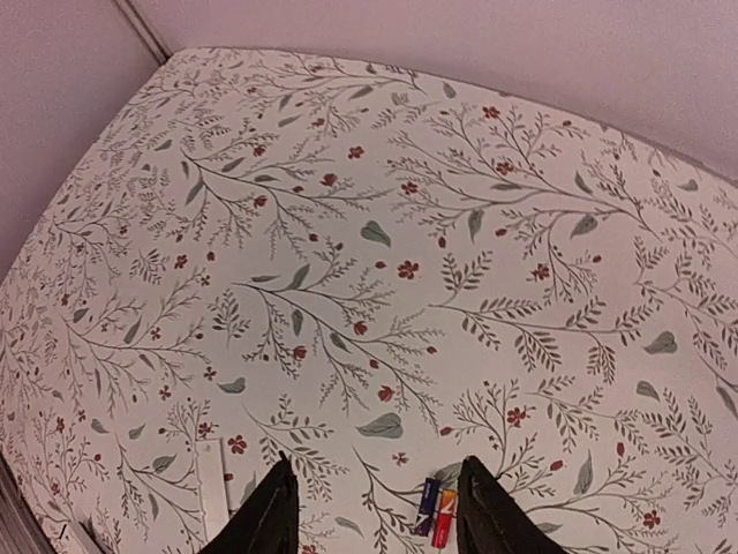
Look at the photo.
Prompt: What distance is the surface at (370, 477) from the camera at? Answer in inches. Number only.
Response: 10.1

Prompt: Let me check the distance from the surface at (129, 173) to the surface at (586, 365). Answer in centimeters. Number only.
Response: 58.1

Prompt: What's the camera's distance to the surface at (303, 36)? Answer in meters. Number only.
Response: 0.464

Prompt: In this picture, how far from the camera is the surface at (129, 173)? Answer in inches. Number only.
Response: 18.5

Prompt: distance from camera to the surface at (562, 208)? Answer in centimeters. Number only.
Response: 30.9

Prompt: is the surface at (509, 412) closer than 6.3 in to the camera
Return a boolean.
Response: false

